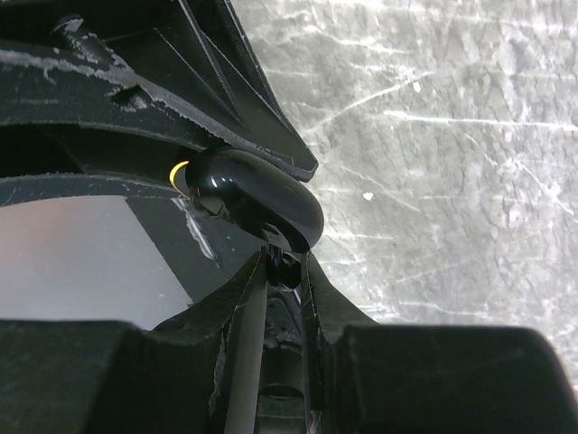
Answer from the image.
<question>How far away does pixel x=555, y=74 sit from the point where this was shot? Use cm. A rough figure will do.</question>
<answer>Roughly 29 cm.</answer>
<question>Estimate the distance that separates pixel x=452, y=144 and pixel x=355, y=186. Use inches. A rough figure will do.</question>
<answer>Roughly 4 in.</answer>
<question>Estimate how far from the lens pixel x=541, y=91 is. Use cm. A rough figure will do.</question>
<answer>Roughly 30 cm.</answer>
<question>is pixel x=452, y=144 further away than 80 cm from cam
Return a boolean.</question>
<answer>False</answer>
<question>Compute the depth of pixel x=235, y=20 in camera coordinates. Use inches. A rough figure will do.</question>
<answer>Roughly 5 in.</answer>
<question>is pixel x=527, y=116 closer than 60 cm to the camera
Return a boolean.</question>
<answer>True</answer>
